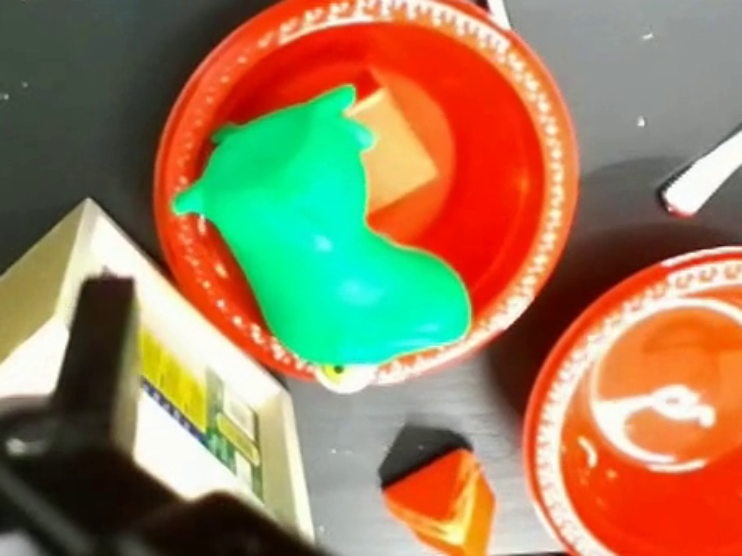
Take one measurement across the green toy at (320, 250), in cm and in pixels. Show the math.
Real size ≈ 10.7 cm
Edge pixels: (249, 123), (382, 362)
Size in the image = √((382 − 249)² + (362 − 123)²) = 274 px
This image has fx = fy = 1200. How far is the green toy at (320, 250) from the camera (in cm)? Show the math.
Distance from the camera = focal length × real size / size in the image = 1200 × 10.7 / 274 = 46.9 cm
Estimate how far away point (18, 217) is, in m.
0.538
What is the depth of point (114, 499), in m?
0.104
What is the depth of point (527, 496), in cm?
59.5
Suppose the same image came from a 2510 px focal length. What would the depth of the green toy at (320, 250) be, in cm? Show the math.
Distance from the camera = focal length × real size / size in the image = 2510 × 10.7 / 274 = 98.0 cm
